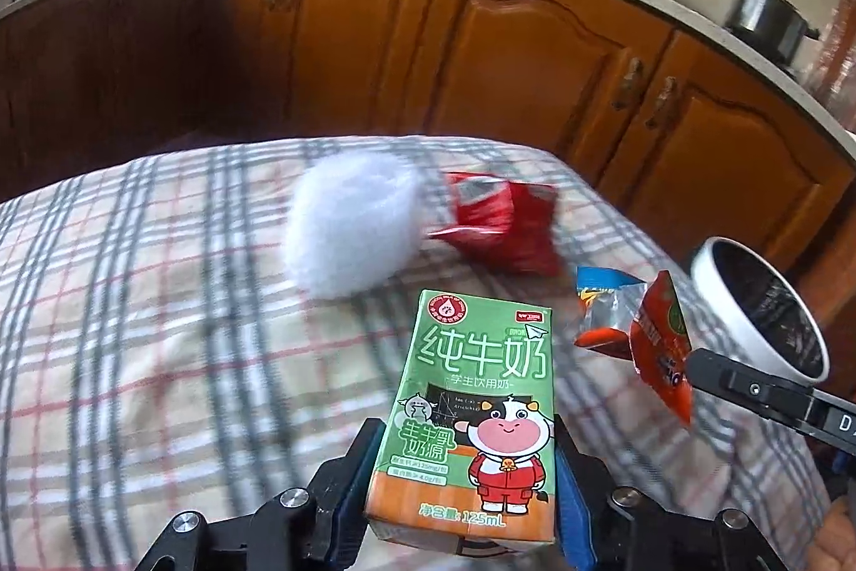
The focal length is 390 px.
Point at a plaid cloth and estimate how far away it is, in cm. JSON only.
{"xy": [134, 354], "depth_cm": 13.3}
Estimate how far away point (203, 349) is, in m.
0.148
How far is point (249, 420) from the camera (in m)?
0.137
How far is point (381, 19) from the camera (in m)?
0.626
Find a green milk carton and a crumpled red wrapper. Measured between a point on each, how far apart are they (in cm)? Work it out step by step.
Green milk carton: pixel (472, 411), depth ≈ 10.3 cm
Crumpled red wrapper: pixel (503, 223), depth ≈ 21.1 cm
Gap in the image plane ≈ 8.4 cm
Depth gap = 21.1 - 10.3 = 10.8 cm
Distance = sqrt(gap in the image plane^2 + depth gap^2) = sqrt(8.4^2 + 10.8^2) = 13.7 cm
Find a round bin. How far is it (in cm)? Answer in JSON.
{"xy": [763, 317], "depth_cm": 38.4}
